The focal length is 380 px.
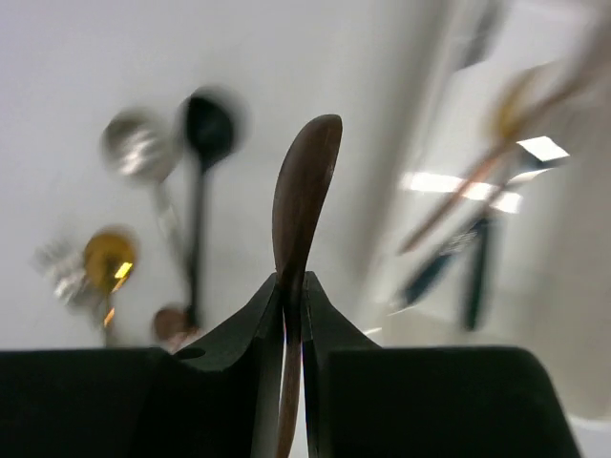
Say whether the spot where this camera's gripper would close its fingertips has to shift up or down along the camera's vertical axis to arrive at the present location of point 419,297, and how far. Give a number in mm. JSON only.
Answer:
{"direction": "down", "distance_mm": 28}

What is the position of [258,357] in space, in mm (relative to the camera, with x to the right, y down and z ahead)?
(-9, 24, 71)

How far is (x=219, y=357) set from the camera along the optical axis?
70mm

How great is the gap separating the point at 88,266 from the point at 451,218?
0.876 ft

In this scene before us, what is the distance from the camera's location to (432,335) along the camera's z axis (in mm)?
278

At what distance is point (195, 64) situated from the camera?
26.5 centimetres

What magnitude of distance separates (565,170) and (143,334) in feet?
1.07

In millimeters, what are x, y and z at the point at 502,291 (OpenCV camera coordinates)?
(141, 43, 270)

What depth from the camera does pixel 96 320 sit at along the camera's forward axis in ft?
0.93

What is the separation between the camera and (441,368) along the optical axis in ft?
0.11

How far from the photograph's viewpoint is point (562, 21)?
9.97 inches

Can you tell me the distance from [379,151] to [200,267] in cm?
15.4

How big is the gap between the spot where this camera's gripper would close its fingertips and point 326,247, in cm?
12.8

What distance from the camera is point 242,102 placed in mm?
267

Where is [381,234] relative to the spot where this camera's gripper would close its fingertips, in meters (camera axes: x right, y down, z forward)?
(0.059, -0.017, 0.123)

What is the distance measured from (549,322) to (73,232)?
1.154 ft

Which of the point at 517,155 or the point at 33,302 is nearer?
the point at 517,155

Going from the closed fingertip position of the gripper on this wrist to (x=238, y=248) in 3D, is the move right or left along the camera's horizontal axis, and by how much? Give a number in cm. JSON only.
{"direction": "left", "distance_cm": 4.5}

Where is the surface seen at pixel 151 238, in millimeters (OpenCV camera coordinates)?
(-114, 5, 276)

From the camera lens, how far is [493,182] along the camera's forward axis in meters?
0.26

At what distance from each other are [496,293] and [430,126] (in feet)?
0.42

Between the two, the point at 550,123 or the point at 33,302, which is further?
the point at 33,302

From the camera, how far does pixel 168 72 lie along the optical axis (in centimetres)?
26.6

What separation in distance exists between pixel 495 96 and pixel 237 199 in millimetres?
195
